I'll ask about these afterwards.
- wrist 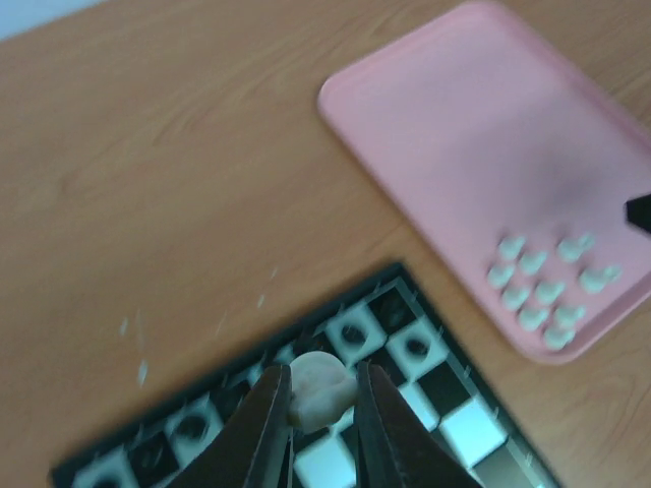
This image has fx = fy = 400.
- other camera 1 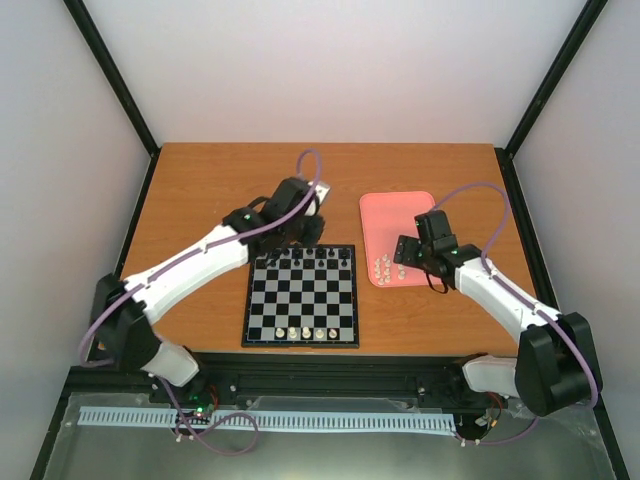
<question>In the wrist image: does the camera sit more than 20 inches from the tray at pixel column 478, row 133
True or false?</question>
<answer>False.</answer>
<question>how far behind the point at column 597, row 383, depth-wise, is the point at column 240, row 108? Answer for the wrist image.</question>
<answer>About 3.3 inches.</answer>
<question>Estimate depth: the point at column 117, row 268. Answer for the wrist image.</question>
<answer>About 12.5 inches.</answer>
